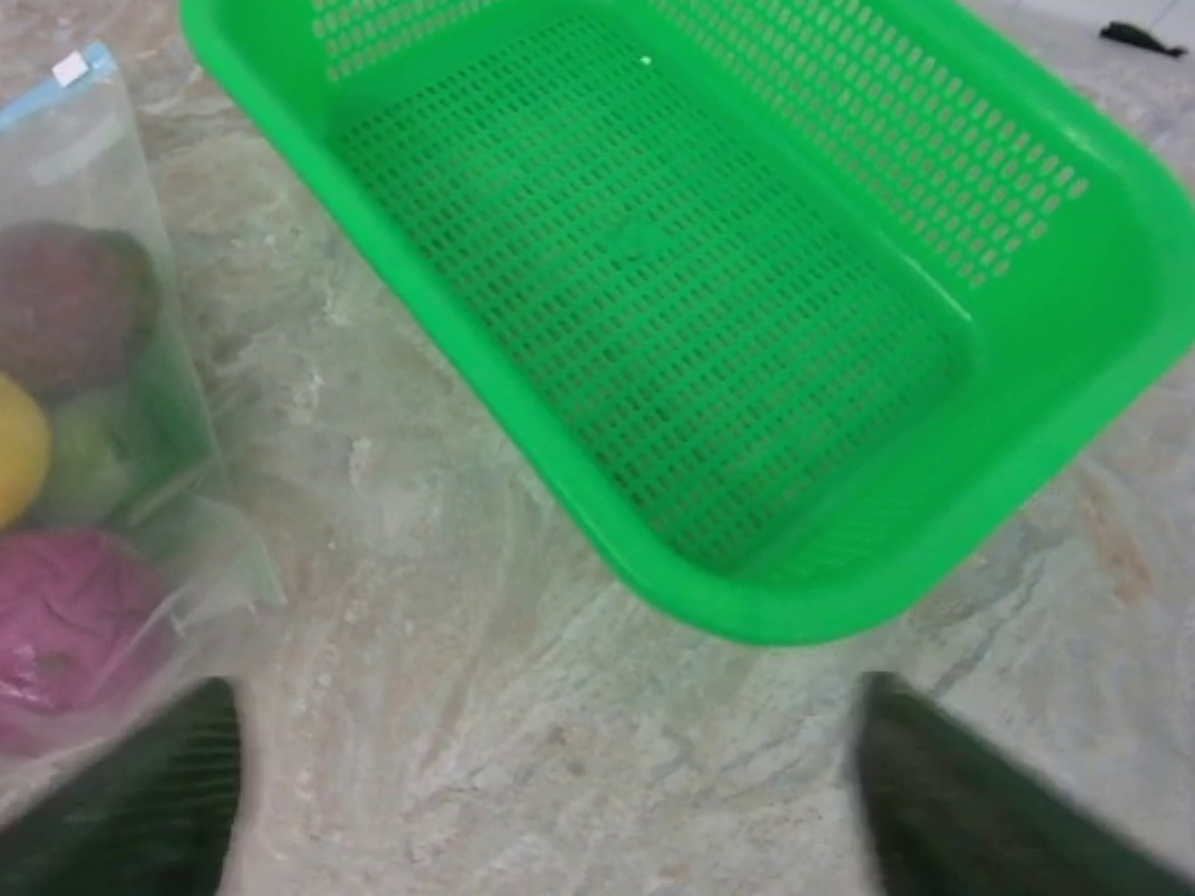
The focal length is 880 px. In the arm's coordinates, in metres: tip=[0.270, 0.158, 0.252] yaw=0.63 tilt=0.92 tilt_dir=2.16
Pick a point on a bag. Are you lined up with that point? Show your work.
Bag: pixel (7, 448)
Where the gripper would land if lowered vertically: (511, 808)
Gap right in the picture ≈ -0.170 m
Gap up in the picture ≈ 0.106 m
Picture right, in the arm's axes = (cos(yaw), sin(yaw)) = (cos(0.63), sin(0.63)) = (0.808, 0.589)
Picture up, in the arm's axes = (-sin(yaw), cos(yaw)) = (-0.589, 0.808)
Move = gap right · picture right + gap up · picture up = -0.170 · (0.808, 0.589) + 0.106 · (-0.589, 0.808) = (-0.200, -0.014) m
Goal = tip + move = (0.270, 0.158) + (-0.200, -0.014) = (0.070, 0.144) m
Distance to move = √((-0.200)² + (-0.014)²) = 0.200 m
Lined up (within 0.02 m)? 0.200 ≥ 0.02, so no
